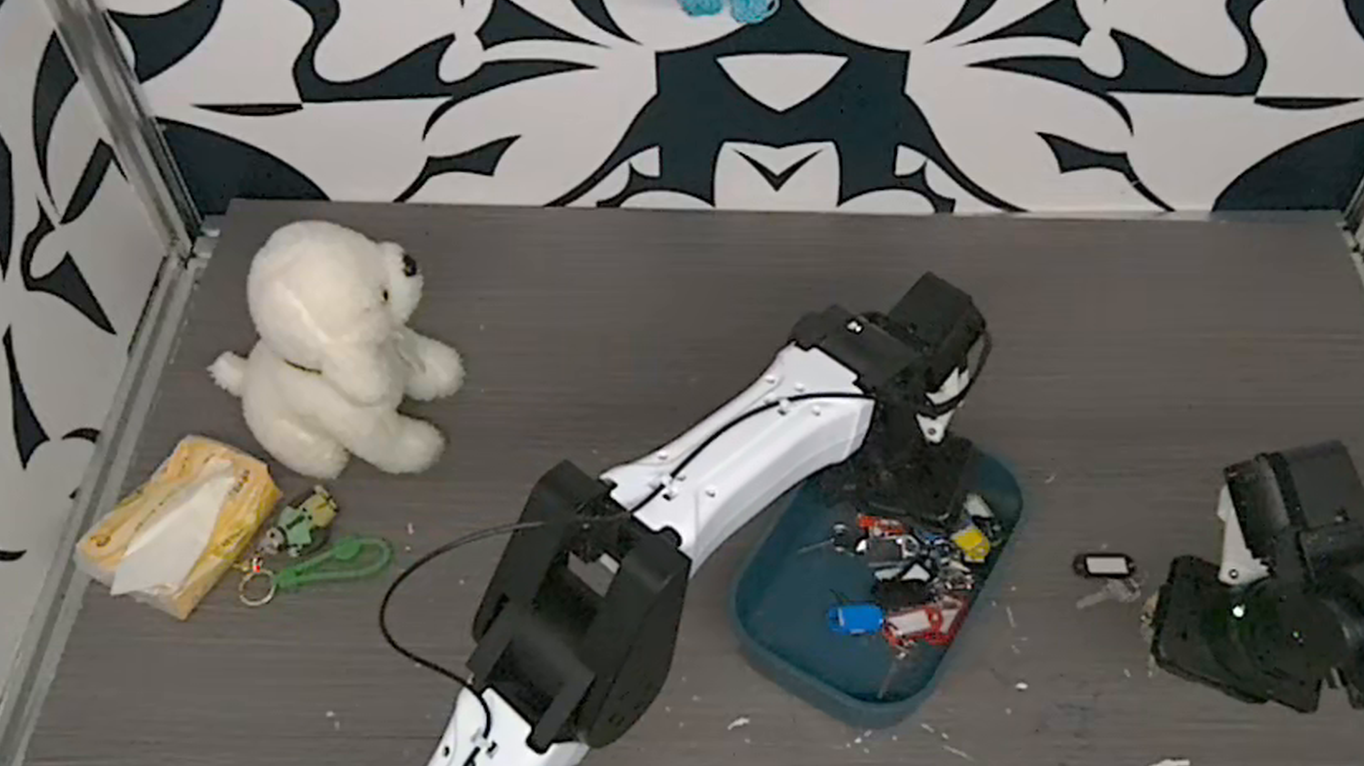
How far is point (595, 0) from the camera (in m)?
1.08
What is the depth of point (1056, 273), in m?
1.23
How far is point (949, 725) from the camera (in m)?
0.91
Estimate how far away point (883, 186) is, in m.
1.24
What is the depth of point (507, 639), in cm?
65.0
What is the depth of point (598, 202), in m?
1.25
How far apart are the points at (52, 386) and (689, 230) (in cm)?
57.7
